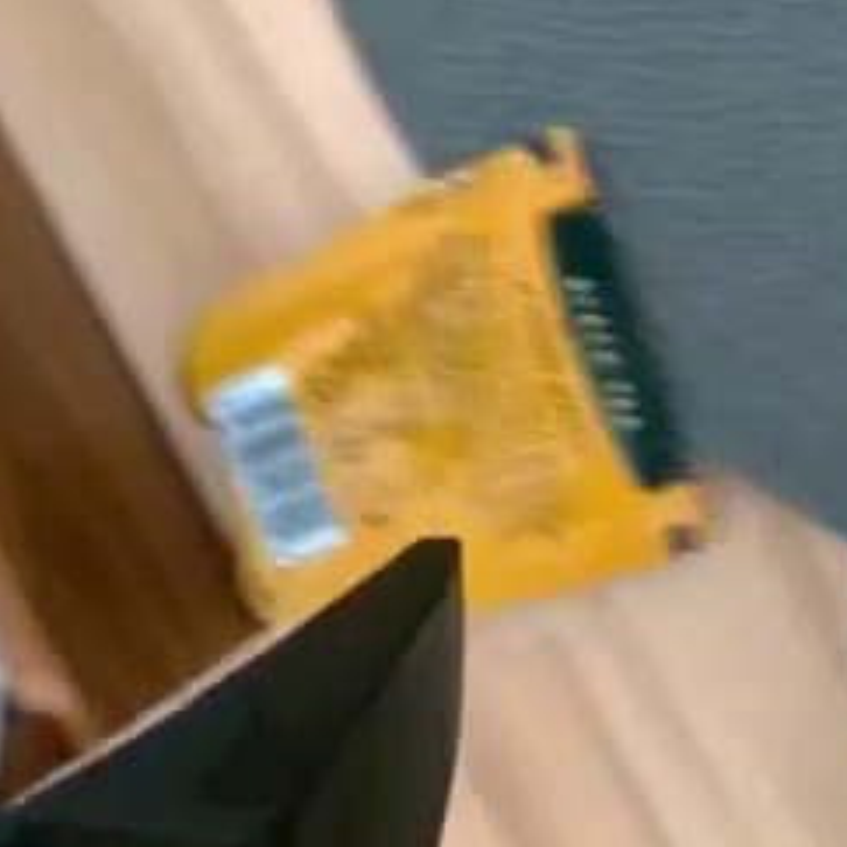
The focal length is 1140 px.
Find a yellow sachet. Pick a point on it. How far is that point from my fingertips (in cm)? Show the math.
Where the fingertips would meet: at (671, 596), depth ≈ 11.0 cm
Yellow sachet: at (421, 376), depth ≈ 17.0 cm
Forward = object depth − fingertip depth = 17.0 − 11.0 = 6.0 cm
Right of the fingertips ≈ -3.2 cm
Down from the fingertips ≈ -2.2 cm
Distance = √(forward² + right² + down²) = √(6.0² + (-3.2)² + (-2.2)²) = 7.1 cm
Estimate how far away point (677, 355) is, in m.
0.17
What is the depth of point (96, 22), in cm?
18.4
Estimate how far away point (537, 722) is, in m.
0.18
